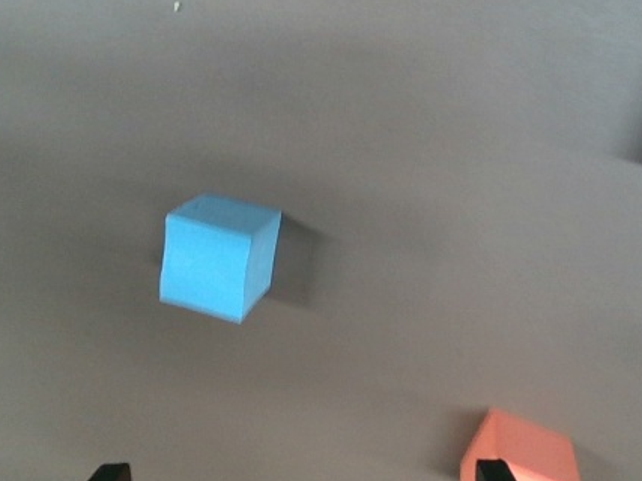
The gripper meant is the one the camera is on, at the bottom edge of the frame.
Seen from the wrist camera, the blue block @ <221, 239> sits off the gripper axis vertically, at 4.9 cm up.
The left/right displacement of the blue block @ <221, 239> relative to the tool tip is 6.3 cm left.
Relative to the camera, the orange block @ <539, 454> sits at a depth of 40.5 cm.
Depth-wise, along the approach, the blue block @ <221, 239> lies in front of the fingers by 20.8 cm.
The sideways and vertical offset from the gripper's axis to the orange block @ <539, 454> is 15.0 cm right and 10.3 cm down.
